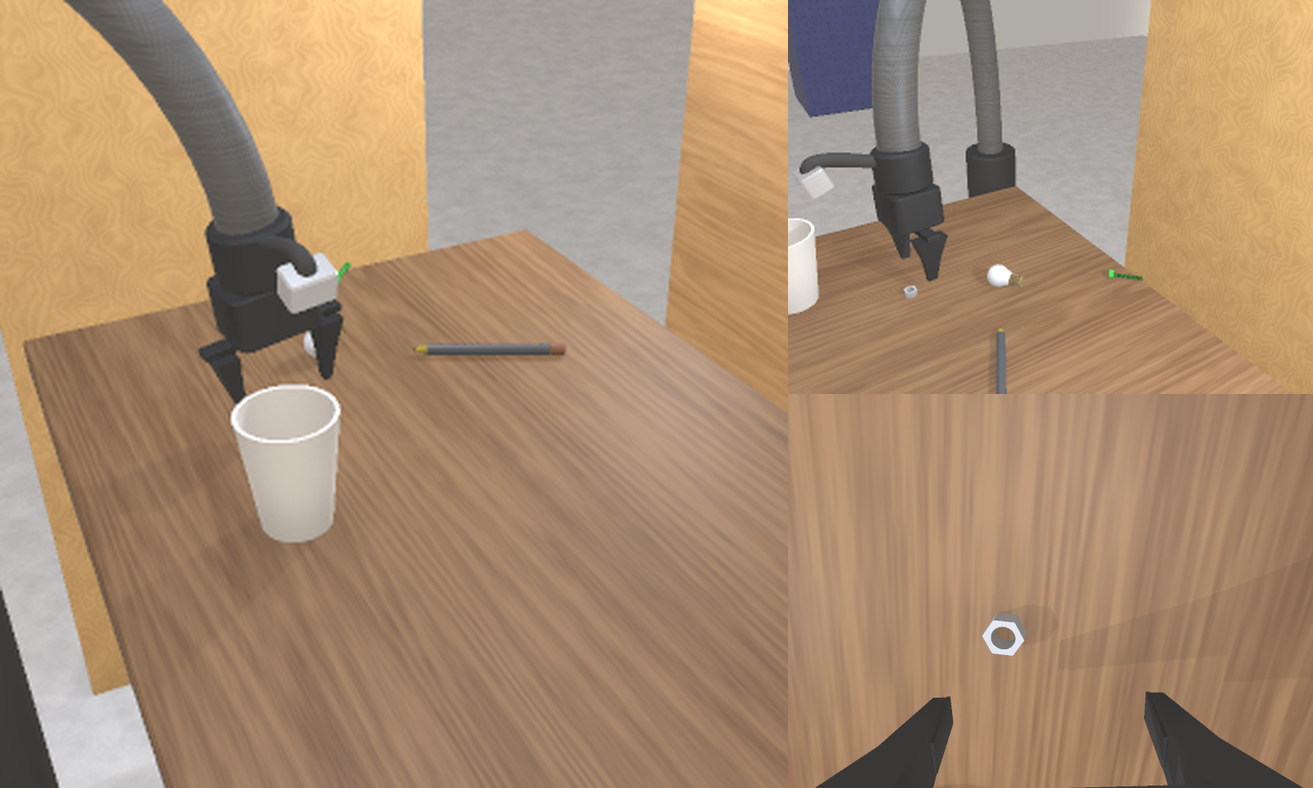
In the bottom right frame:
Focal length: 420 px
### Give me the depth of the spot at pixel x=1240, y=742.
The range from the camera to the spot at pixel x=1240, y=742 is 16.0 cm.

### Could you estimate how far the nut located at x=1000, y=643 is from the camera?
In camera coordinates, the nut located at x=1000, y=643 has a depth of 15.1 cm.

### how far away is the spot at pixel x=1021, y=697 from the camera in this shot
The estimated depth of the spot at pixel x=1021, y=697 from the camera is 16.2 cm.

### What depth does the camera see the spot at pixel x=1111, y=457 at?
Along the camera's viewing axis, the spot at pixel x=1111, y=457 is 13.0 cm out.

